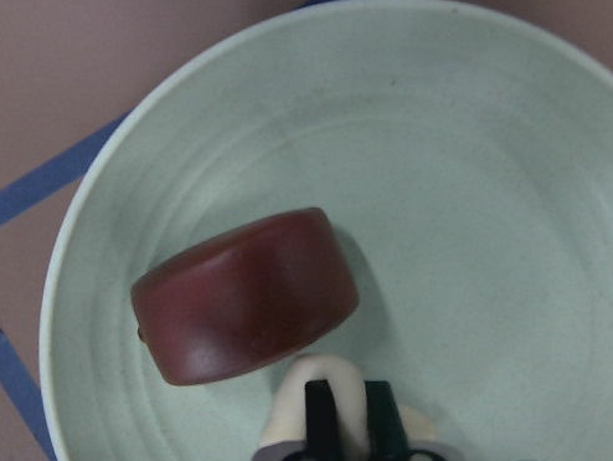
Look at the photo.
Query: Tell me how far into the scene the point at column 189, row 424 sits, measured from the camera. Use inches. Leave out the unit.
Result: 7.3
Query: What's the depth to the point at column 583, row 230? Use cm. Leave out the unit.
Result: 18.2
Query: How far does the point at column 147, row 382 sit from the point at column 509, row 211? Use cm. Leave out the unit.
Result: 12.7
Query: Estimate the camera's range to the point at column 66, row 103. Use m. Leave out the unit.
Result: 0.183
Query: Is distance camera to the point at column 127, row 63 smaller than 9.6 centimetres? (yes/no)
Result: no
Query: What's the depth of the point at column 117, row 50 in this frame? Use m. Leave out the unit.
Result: 0.182
